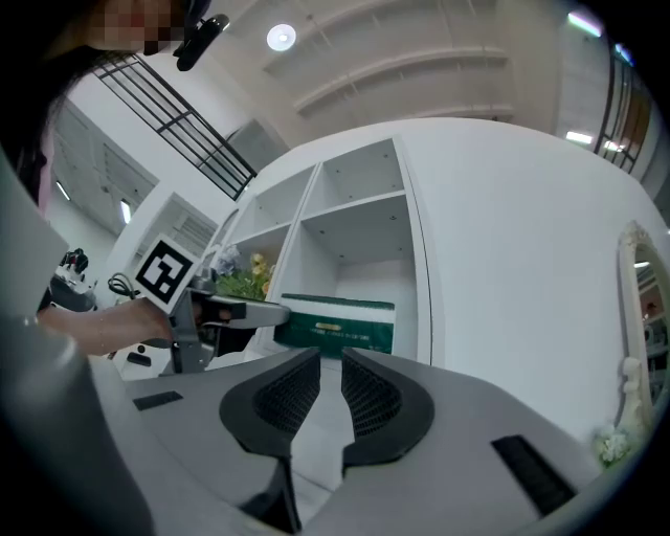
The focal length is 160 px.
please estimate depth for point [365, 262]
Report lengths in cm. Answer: Looks like 51.5 cm.
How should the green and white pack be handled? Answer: Grip it gently, without crushing it.
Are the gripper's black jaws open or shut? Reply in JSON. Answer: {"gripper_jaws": "open"}
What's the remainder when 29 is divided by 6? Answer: It's 5.
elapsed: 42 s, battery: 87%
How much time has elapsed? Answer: 42 seconds have elapsed.
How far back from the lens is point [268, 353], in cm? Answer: Estimated at 25.0 cm.
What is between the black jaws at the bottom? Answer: The black jaws aren't holding anything.
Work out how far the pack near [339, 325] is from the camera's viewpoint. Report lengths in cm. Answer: Looks like 19.1 cm.
